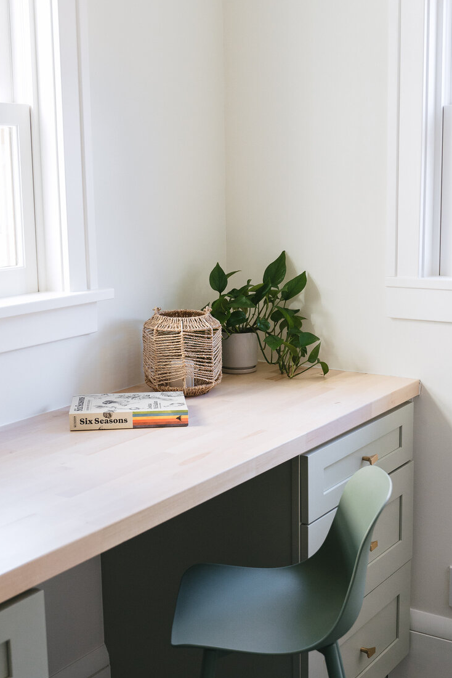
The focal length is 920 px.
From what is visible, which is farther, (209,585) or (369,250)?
(369,250)

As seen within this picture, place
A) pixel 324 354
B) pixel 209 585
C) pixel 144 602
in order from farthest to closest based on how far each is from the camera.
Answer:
pixel 324 354
pixel 144 602
pixel 209 585

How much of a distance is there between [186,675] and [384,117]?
1.61 m

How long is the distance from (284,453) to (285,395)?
48 centimetres

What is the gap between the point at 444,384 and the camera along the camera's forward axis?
103 inches

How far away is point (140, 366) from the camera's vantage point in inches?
104

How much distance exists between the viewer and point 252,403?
2.40m

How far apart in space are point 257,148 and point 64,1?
82cm

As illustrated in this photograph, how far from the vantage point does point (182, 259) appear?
2.78m

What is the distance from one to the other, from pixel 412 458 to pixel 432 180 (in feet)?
2.63

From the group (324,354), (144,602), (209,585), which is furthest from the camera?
(324,354)

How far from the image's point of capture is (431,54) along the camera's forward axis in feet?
8.40

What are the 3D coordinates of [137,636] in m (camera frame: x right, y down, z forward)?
(-0.24, 0.79, 2.43)

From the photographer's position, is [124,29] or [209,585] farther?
[124,29]

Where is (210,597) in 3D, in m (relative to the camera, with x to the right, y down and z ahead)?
(-0.03, 0.51, 1.81)

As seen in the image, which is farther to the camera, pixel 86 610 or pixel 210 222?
pixel 210 222

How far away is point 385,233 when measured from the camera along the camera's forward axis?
8.76 feet

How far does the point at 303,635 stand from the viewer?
5.44ft

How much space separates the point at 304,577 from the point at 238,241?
4.43 ft

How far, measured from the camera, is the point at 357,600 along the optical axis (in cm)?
162

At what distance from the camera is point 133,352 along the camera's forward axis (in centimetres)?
261

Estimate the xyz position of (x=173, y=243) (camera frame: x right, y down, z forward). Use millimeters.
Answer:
(-154, -283, 2741)

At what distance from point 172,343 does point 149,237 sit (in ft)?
1.24
